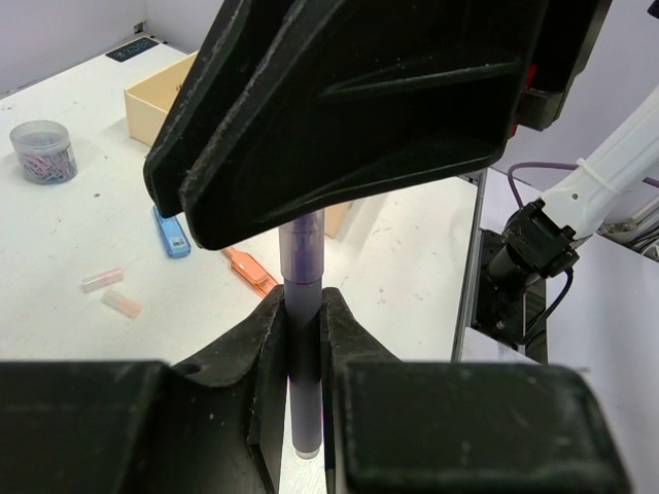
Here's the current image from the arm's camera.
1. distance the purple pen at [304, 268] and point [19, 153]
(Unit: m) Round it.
Approximately 0.50 m.
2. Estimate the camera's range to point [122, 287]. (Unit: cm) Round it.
Estimated at 43 cm.
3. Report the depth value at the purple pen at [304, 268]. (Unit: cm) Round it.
Approximately 11 cm.
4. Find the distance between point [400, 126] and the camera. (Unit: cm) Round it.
Its depth is about 10 cm.
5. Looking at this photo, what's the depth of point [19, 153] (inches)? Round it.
Close to 18 in.
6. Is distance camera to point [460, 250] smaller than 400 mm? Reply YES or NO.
NO
